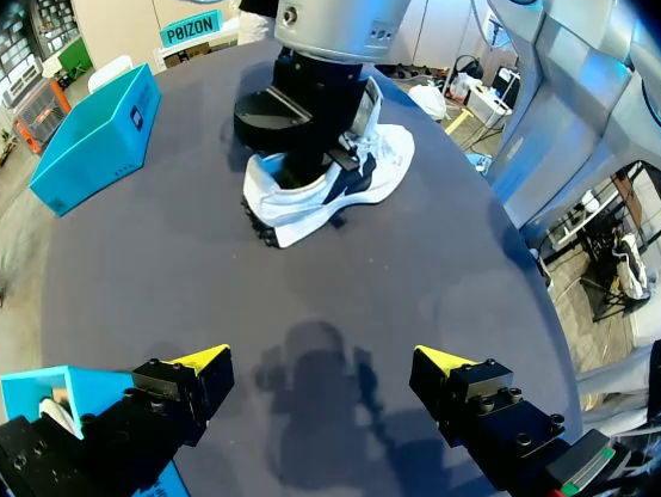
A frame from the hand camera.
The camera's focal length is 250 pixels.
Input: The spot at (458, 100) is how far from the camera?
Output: The camera is separated from the spot at (458, 100) by 193.5 cm.
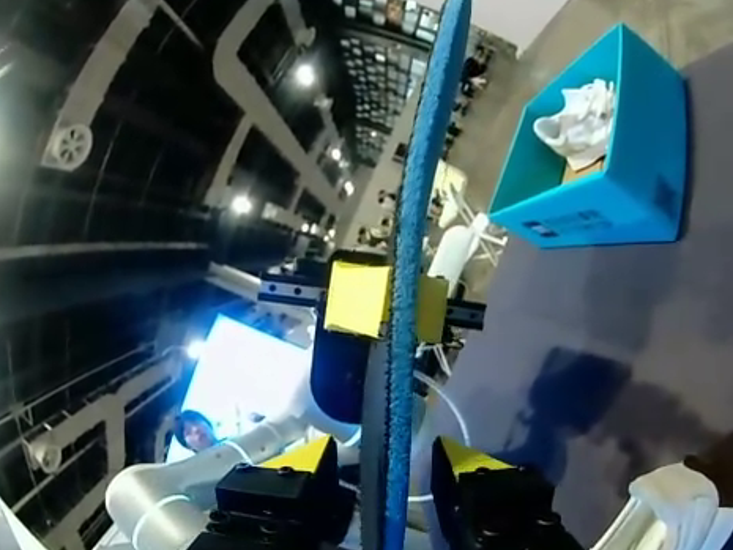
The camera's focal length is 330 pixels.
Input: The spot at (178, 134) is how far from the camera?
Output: The camera is separated from the spot at (178, 134) by 443.2 cm.
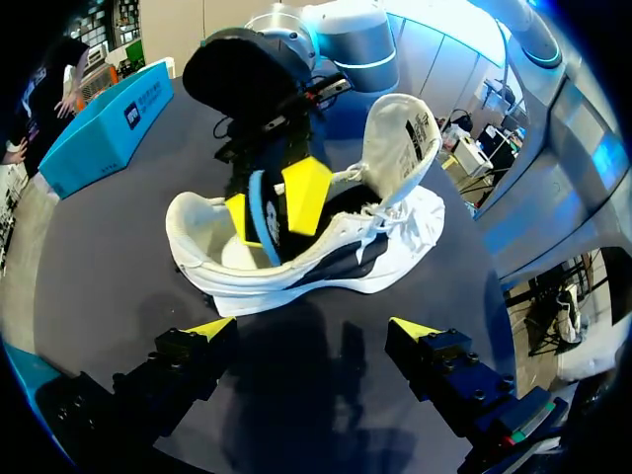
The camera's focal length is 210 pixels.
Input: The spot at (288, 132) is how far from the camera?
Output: The camera is separated from the spot at (288, 132) by 12.6 cm.
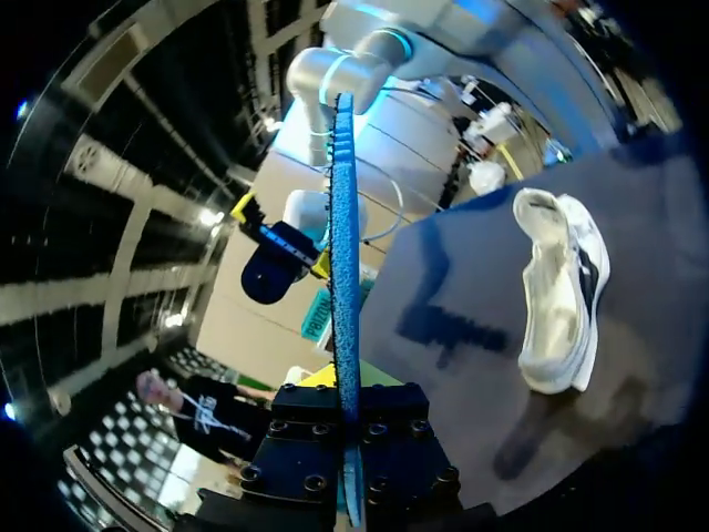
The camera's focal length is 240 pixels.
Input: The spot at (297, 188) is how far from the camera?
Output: The camera is separated from the spot at (297, 188) by 206.0 cm.
